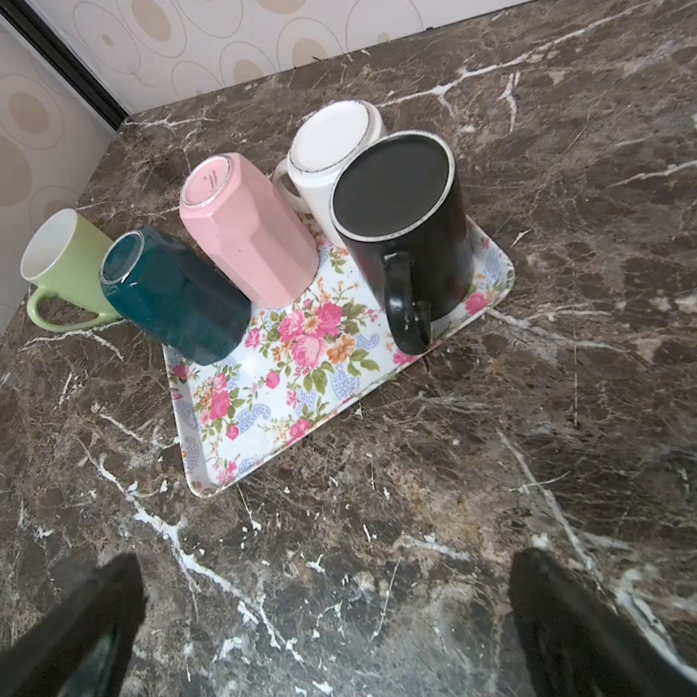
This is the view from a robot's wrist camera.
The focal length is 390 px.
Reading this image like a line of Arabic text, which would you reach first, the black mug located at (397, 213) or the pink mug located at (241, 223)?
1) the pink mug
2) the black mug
2) the black mug
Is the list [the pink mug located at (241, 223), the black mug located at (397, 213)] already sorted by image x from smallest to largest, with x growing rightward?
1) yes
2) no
1) yes
